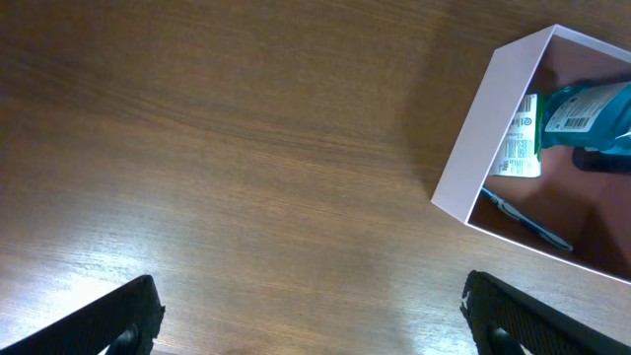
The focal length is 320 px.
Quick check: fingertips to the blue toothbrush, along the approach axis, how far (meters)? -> 0.264 m.
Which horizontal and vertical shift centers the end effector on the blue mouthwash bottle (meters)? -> Right 0.255 m, then up 0.000 m.
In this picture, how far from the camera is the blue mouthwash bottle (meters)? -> 0.297 m.
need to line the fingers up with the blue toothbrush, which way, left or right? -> Right.
